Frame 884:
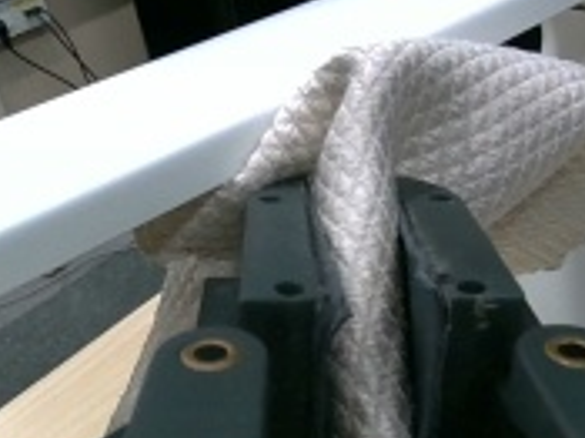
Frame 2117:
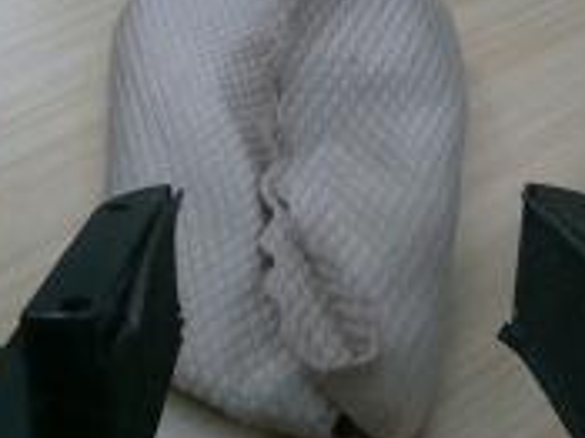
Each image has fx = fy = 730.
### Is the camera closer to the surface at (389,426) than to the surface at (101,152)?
yes

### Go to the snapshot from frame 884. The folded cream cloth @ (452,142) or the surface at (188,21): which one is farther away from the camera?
the surface at (188,21)

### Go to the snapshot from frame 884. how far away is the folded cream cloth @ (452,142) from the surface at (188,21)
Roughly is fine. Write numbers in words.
one hundred fifty-two centimetres

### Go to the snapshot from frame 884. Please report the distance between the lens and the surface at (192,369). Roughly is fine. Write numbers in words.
seven centimetres

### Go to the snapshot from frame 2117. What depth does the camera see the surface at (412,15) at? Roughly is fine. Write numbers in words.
sixteen centimetres

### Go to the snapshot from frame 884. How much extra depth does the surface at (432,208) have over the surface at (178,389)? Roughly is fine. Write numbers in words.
three centimetres

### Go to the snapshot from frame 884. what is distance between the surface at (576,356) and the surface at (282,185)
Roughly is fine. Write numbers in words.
four centimetres

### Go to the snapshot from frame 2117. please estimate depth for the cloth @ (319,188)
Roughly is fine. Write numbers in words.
fourteen centimetres

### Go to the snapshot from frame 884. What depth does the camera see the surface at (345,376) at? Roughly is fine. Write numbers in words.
eight centimetres

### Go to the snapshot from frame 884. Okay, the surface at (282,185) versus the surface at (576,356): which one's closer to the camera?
the surface at (576,356)

